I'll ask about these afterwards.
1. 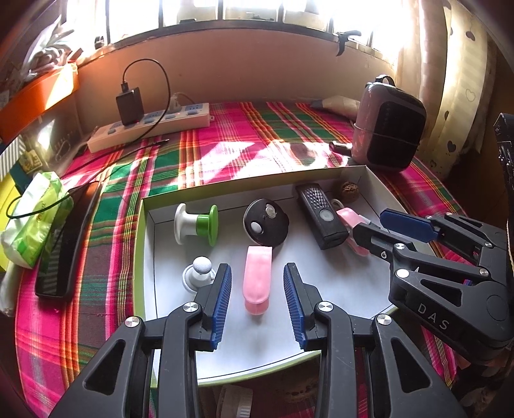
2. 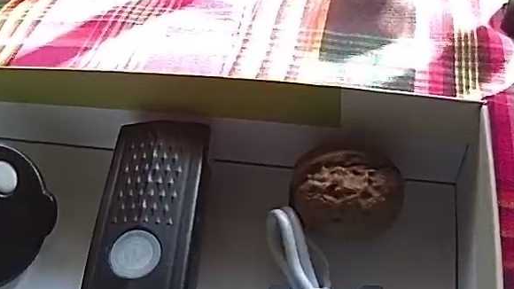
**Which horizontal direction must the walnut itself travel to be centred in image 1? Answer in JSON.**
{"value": "left"}

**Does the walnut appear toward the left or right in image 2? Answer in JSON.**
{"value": "right"}

